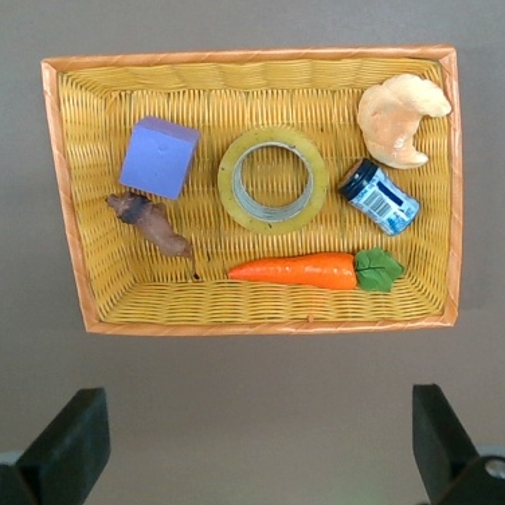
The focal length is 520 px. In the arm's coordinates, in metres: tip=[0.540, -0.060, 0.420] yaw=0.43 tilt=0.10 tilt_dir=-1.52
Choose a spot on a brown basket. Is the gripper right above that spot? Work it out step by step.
Brown basket: pixel (222, 94)
Where the gripper would land: (296, 180)
Offset right in the image ≈ -0.077 m
Offset up in the image ≈ 0.093 m
Image right, in the arm's axes = (cos(yaw), sin(yaw)) = (cos(0.43), sin(0.43)) = (0.909, 0.417)
Image up, in the arm's axes = (-sin(yaw), cos(yaw)) = (-0.417, 0.909)
Move = offset right * image right + offset up * image up = -0.077 * (0.909, 0.417) + 0.093 * (-0.417, 0.909) = (-0.109, 0.052) m
Goal = tip + move = (0.540, -0.060) + (-0.109, 0.052) = (0.431, -0.008) m
Distance to move = sqrt((-0.109)^2 + 0.052^2) = 0.121 m
Lined up (within 0.02 m)? 0.121 >= 0.02, so no
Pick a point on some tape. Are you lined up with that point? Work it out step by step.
Tape: pixel (263, 219)
Where the gripper would land: (296, 180)
Offset right in the image ≈ -0.033 m
Offset up in the image ≈ -0.033 m
Image right, in the arm's axes = (cos(yaw), sin(yaw)) = (cos(0.43), sin(0.43)) = (0.909, 0.417)
Image up, in the arm's axes = (-sin(yaw), cos(yaw)) = (-0.417, 0.909)
Move = offset right * image right + offset up * image up = -0.033 * (0.909, 0.417) + (-0.033) * (-0.417, 0.909) = (-0.016, -0.044) m
Goal = tip + move = (0.540, -0.060) + (-0.016, -0.044) = (0.524, -0.104) m
Distance to move = sqrt((-0.016)^2 + (-0.044)^2) = 0.047 m
Lined up (within 0.02 m)? 0.047 >= 0.02, so no
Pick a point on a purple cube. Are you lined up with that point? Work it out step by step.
Purple cube: pixel (160, 152)
Where the gripper would land: (296, 180)
Offset right in the image ≈ -0.130 m
Offset up in the image ≈ 0.039 m
Image right, in the arm's axes = (cos(yaw), sin(yaw)) = (cos(0.43), sin(0.43)) = (0.909, 0.417)
Image up, in the arm's axes = (-sin(yaw), cos(yaw)) = (-0.417, 0.909)
Move = offset right * image right + offset up * image up = -0.130 * (0.909, 0.417) + 0.039 * (-0.417, 0.909) = (-0.134, -0.019) m
Goal = tip + move = (0.540, -0.060) + (-0.134, -0.019) = (0.406, -0.079) m
Distance to move = sqrt((-0.134)^2 + (-0.019)^2) = 0.135 m
Lined up (within 0.02 m)? 0.135 >= 0.02, so no
